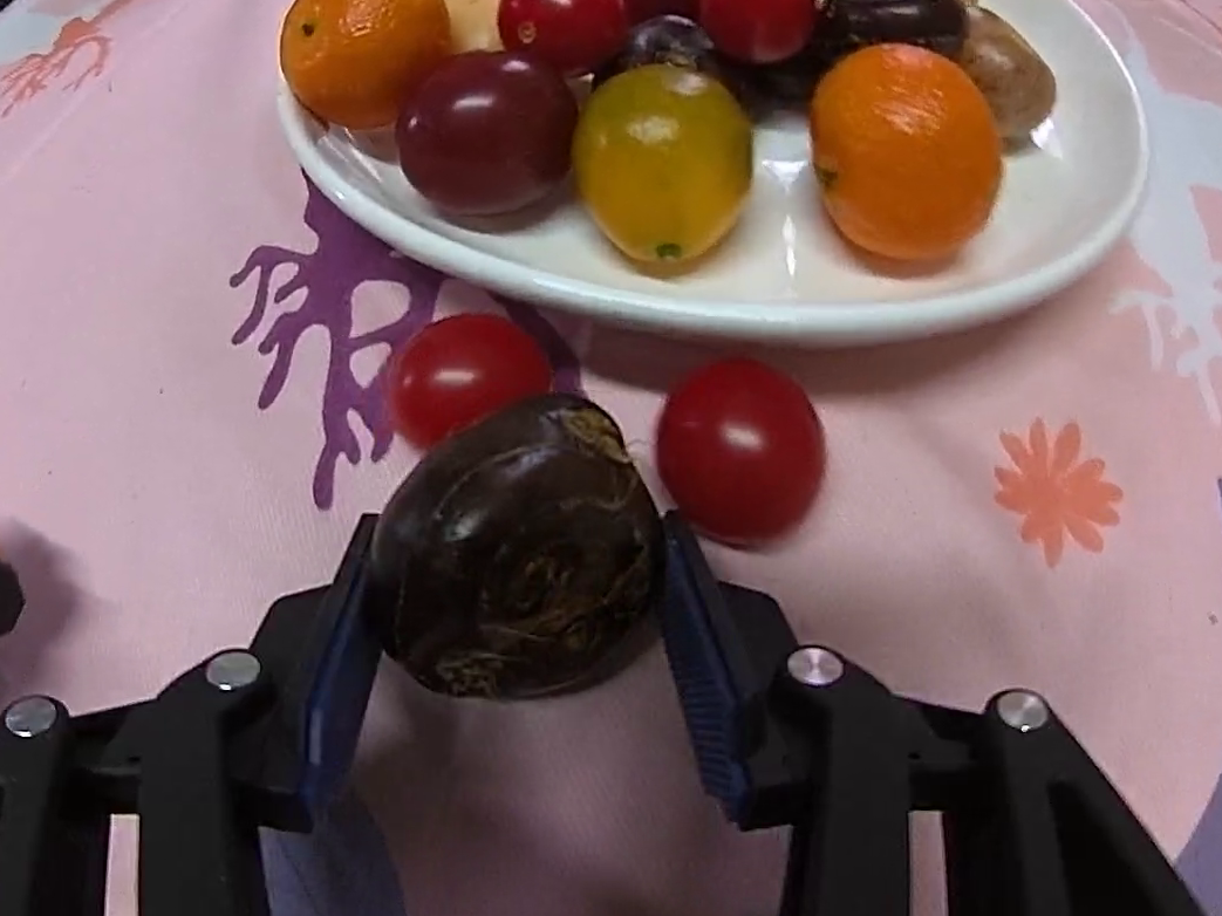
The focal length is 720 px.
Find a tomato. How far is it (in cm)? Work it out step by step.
Pixel: (470, 376)
Edge pixels: (389, 405), (532, 336)
Size in pixels = sqrt((532 - 389)^2 + (405 - 336)^2) = 159 px
Actual size ≈ 2.9 cm
Distance = focal length * actual size / size in pixels = 720 * 2.9 / 159 = 13.1 cm
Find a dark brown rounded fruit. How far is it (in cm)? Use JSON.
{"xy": [520, 547], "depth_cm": 9.8}
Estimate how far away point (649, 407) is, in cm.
14.2
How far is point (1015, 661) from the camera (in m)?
0.10
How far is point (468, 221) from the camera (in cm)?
16.6
